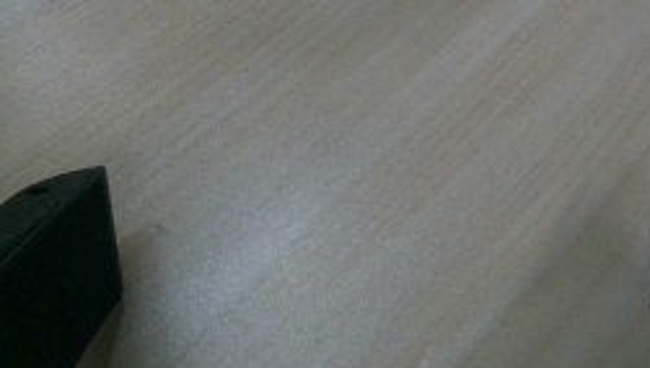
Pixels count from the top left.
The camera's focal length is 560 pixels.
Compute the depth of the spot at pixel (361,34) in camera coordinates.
0.120 meters

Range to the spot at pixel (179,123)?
0.111 meters

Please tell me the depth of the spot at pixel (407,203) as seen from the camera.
0.104 meters

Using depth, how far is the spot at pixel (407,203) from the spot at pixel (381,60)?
0.032 meters

